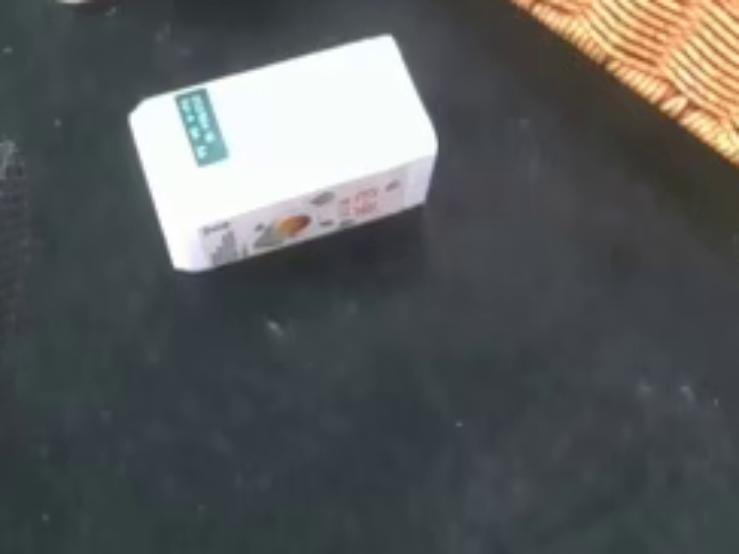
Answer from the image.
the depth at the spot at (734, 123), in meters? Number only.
0.324

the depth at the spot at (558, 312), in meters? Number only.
0.308

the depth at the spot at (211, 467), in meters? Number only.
0.279

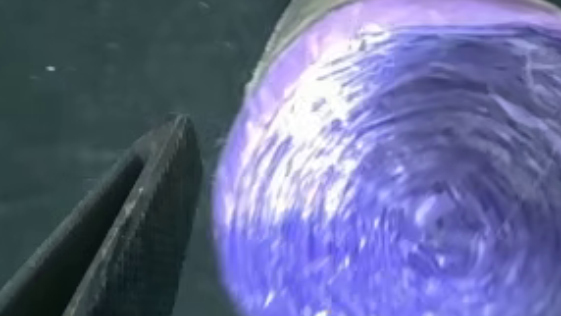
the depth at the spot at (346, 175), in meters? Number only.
0.078

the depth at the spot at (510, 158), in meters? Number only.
0.076

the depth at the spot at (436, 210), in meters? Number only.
0.079

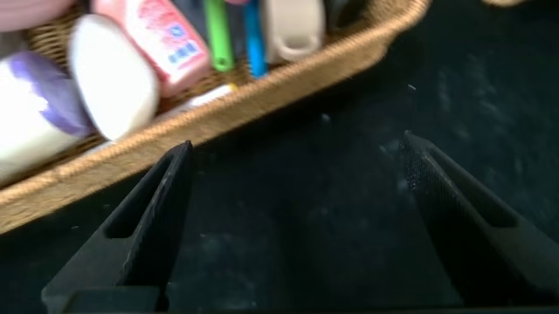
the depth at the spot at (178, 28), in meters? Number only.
0.210

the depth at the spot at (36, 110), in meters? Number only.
0.169

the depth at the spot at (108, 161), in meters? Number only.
0.171

